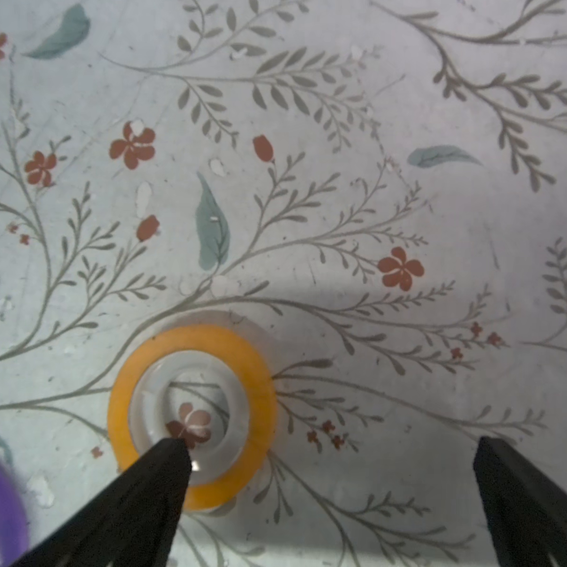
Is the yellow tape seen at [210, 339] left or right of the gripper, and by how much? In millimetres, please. 43 mm to the left.
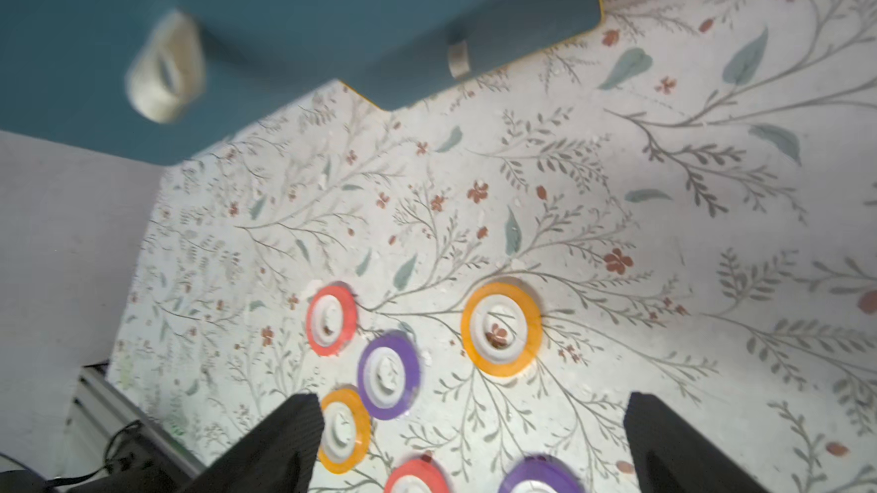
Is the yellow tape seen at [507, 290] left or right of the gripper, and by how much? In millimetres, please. 22 mm to the right.
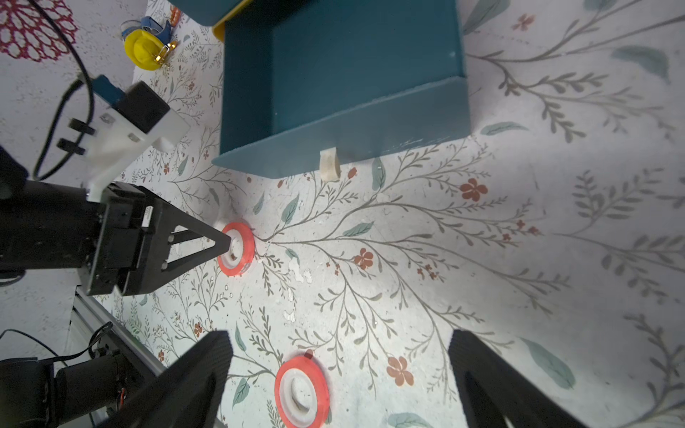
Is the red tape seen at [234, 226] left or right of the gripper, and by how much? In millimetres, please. 123 mm to the left.
